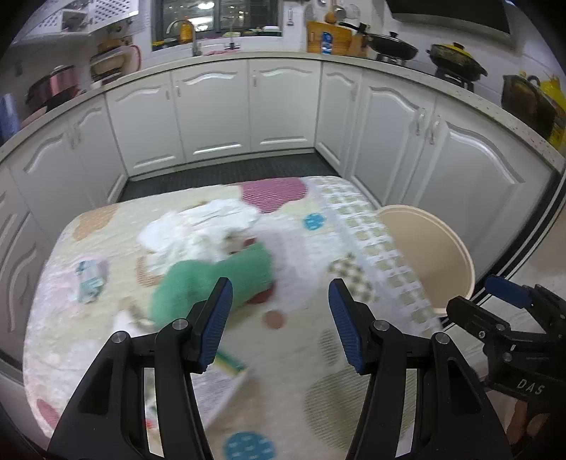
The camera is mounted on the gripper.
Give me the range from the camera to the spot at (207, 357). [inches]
2.7 inches.
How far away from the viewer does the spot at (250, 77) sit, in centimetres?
108.1 centimetres.
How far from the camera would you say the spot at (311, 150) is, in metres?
1.590 metres.
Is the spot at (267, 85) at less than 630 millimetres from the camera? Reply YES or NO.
NO.
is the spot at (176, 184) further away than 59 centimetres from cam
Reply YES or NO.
YES.
